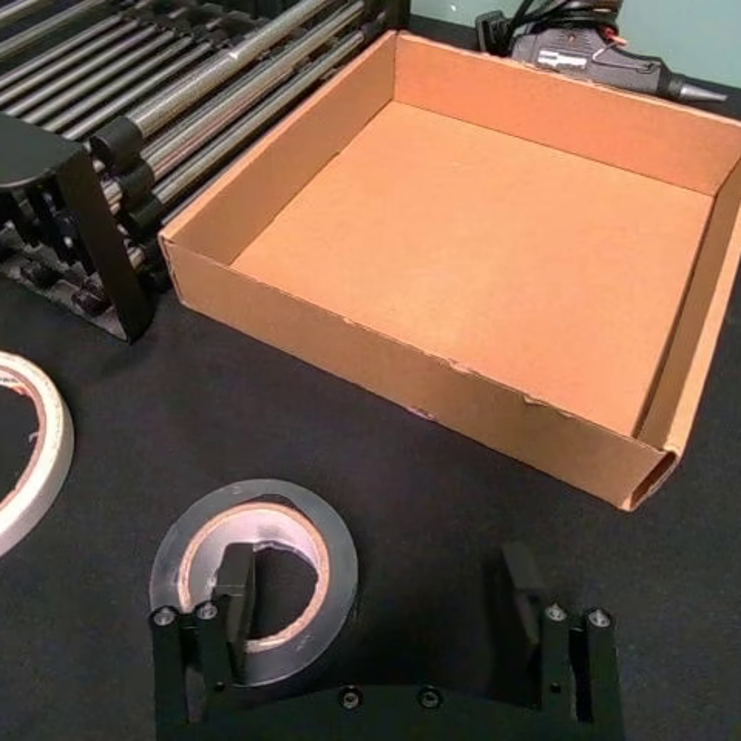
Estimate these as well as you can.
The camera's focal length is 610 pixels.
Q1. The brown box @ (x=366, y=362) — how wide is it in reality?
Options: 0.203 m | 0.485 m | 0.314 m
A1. 0.203 m

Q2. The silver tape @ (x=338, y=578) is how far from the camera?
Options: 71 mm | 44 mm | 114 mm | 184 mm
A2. 184 mm

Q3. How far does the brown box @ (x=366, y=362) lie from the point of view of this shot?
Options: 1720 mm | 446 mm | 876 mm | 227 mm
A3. 227 mm

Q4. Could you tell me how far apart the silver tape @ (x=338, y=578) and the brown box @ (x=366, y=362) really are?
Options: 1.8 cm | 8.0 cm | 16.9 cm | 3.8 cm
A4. 8.0 cm

